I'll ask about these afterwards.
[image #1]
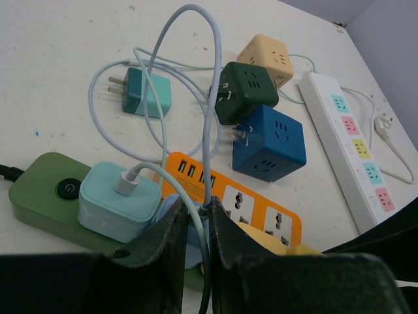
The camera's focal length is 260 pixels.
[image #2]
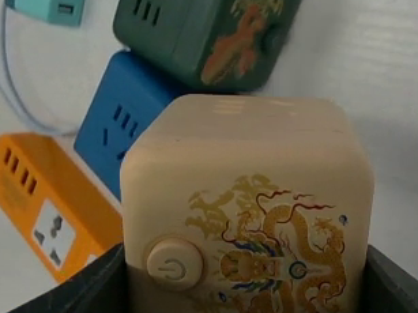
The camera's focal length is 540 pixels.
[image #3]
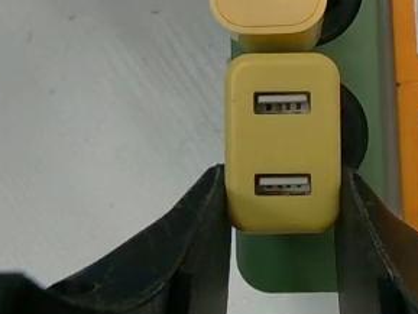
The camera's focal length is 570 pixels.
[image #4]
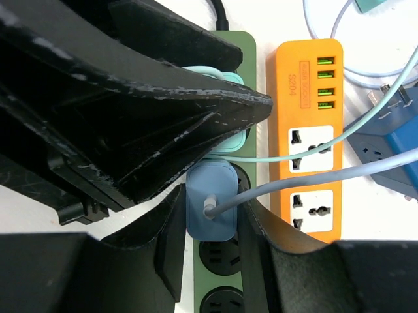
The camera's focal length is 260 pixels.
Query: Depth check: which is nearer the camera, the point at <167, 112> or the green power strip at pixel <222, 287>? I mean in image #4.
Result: the point at <167, 112>
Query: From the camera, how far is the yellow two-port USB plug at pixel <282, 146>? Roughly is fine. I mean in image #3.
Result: 0.13m
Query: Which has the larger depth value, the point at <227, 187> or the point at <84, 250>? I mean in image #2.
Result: the point at <84, 250>
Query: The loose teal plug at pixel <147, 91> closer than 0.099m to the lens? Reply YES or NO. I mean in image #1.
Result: NO
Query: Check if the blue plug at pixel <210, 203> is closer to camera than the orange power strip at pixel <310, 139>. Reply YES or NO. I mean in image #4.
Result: YES
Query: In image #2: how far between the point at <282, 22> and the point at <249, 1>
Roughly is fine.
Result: 0.03m
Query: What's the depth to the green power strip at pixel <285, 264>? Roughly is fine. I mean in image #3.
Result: 0.16m
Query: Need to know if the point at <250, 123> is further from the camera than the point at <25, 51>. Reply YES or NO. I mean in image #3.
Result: NO
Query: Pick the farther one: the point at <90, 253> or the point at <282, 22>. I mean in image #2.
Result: the point at <90, 253>
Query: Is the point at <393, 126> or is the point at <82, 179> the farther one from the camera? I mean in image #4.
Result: the point at <393, 126>
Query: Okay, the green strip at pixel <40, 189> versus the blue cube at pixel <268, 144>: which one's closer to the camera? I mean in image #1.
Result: the green strip
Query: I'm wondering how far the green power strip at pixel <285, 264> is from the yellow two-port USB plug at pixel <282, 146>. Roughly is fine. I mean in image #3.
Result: 0.05m
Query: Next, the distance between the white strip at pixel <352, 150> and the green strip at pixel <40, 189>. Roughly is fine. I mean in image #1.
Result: 0.40m
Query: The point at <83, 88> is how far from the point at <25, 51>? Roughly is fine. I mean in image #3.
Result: 0.03m
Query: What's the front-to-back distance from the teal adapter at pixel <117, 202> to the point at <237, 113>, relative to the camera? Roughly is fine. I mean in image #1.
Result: 0.15m
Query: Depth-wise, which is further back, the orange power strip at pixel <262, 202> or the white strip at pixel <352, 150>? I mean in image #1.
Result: the white strip
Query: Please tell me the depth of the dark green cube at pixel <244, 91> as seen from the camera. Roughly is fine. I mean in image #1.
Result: 0.28m
